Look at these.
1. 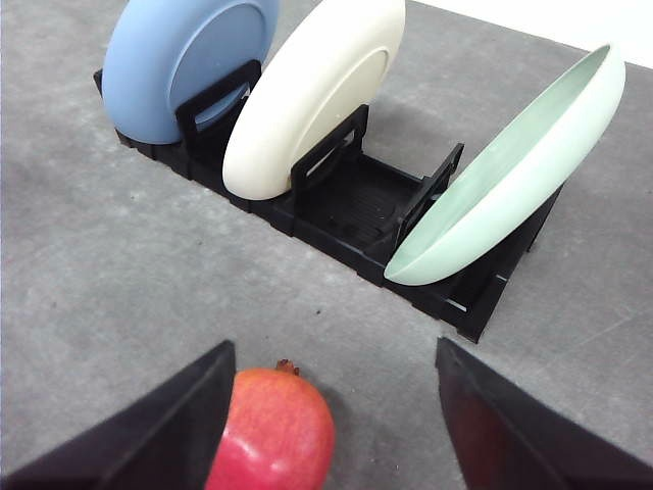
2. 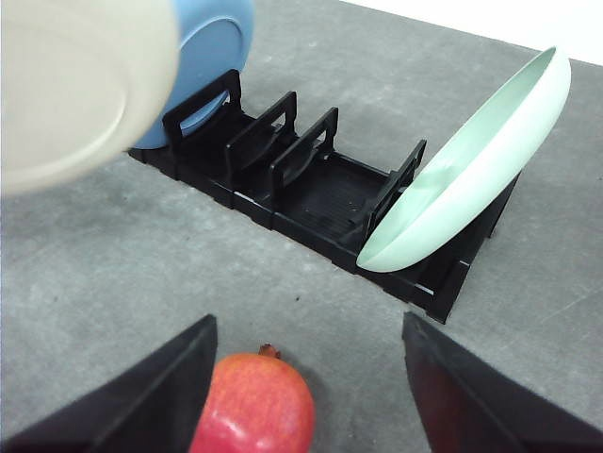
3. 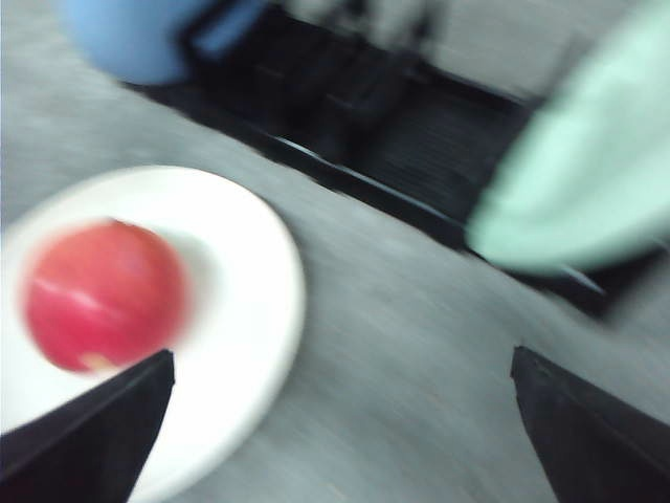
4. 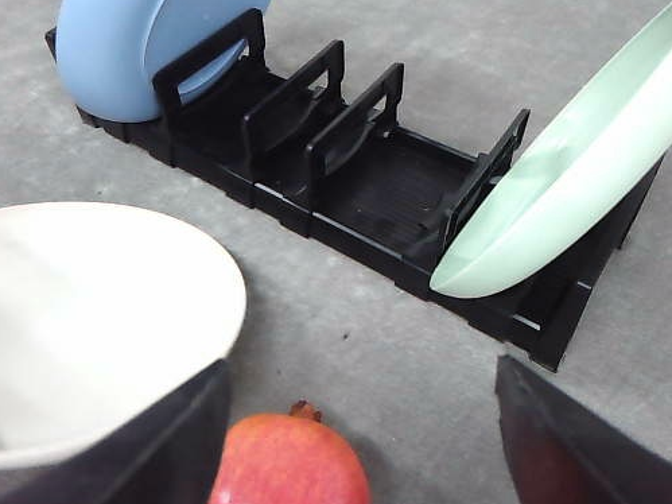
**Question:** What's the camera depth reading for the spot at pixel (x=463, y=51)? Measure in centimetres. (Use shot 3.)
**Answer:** It's roughly 36.1 cm from the lens.

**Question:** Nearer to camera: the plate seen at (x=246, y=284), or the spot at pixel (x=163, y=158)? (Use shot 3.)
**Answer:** That's the plate seen at (x=246, y=284).

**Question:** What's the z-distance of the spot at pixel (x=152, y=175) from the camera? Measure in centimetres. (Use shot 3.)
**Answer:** Roughly 31.0 cm.

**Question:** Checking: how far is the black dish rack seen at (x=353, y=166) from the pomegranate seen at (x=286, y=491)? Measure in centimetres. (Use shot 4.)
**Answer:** Estimated: 24.8 cm.

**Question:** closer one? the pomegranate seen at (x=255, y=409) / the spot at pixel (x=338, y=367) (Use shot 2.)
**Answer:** Should be the pomegranate seen at (x=255, y=409).

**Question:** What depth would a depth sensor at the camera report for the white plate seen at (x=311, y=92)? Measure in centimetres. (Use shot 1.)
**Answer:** Somewhere near 28.6 cm.

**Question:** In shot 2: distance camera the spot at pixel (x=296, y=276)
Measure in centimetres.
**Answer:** Approximately 37.2 cm.

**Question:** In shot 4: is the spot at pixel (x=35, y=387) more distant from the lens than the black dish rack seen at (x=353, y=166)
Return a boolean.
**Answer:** False

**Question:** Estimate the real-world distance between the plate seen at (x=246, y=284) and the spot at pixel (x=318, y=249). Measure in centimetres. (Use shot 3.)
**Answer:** Around 4.9 cm, point to point.

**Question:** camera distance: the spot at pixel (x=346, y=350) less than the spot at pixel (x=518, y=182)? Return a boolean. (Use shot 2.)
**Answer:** True

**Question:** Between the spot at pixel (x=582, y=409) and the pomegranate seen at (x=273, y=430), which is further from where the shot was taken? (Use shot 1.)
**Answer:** The spot at pixel (x=582, y=409) is farther.

